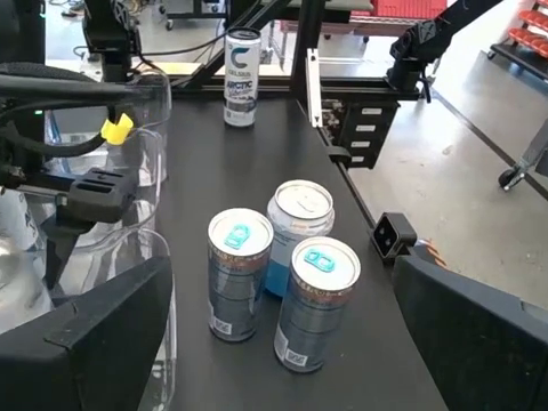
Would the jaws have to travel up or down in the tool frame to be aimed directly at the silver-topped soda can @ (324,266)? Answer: down
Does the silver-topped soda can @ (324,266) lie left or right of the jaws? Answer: right
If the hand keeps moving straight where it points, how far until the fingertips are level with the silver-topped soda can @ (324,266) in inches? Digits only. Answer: 5.7
